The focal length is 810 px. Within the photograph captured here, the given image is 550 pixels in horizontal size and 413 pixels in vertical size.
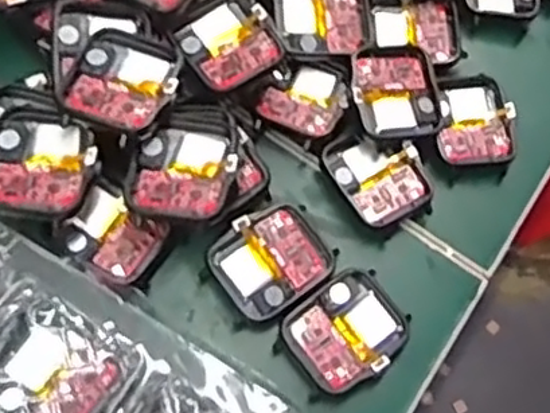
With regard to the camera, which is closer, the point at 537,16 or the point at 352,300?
the point at 352,300

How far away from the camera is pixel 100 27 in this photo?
327 mm

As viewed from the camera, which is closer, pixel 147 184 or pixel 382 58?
pixel 147 184

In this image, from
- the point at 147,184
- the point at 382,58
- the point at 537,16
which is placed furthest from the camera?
the point at 537,16

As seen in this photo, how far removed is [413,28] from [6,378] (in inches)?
8.61

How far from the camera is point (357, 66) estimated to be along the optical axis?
0.34m

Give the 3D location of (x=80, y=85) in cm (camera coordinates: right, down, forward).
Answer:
(-7.1, -4.5, 30.8)

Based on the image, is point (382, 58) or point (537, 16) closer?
point (382, 58)

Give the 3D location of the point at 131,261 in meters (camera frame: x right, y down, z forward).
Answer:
(-0.053, 0.020, 0.314)

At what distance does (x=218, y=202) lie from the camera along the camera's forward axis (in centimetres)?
30.2

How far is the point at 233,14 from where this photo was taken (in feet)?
1.11

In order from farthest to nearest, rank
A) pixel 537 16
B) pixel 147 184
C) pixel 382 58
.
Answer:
pixel 537 16, pixel 382 58, pixel 147 184

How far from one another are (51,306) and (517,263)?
89.9 centimetres

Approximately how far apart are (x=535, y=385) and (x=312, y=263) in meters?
0.81

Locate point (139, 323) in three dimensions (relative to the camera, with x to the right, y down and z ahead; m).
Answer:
(-0.046, 0.041, 0.291)

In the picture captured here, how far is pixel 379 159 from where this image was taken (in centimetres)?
33.9

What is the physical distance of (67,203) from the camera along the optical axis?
29.8cm

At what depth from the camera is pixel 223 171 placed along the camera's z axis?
1.002ft

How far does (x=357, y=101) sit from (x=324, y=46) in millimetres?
32

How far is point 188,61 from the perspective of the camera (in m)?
0.32

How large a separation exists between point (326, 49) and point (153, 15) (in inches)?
2.84

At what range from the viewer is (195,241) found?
12.86 inches

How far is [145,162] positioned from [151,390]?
0.08 metres
